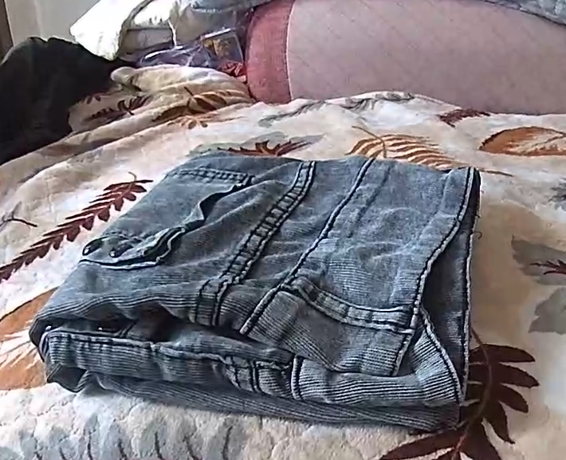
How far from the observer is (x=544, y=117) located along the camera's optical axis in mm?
574

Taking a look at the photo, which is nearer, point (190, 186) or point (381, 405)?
point (381, 405)

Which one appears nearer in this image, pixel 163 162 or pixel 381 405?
pixel 381 405

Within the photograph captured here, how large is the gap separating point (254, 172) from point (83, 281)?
0.146 metres

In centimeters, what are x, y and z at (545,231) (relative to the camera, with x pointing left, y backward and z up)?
(-18.4, -31.2, 0.5)

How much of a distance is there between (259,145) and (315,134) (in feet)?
0.208

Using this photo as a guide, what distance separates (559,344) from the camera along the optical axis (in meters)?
0.224

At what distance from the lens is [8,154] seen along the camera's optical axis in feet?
2.082

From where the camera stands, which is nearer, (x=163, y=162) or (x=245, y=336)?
(x=245, y=336)

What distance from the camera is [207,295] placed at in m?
0.205

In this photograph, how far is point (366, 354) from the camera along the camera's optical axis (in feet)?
0.639

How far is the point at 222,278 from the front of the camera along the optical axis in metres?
0.231

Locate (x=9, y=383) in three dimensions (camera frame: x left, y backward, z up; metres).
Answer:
(0.169, -0.253, -0.082)

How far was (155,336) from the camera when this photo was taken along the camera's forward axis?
217mm

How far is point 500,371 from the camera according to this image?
217 mm

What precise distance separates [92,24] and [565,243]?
0.898 metres

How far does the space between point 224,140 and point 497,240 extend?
0.364 metres

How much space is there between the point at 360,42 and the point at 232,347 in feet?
1.941

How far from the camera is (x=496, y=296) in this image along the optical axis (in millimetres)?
264

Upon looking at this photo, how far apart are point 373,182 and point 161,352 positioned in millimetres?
160

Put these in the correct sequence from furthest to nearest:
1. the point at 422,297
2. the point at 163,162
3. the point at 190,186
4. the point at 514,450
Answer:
the point at 163,162
the point at 190,186
the point at 422,297
the point at 514,450

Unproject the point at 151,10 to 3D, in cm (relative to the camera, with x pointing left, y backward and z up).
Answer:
(24.1, -79.4, 39.9)

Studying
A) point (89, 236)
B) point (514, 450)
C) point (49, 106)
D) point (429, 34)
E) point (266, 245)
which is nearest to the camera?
point (514, 450)
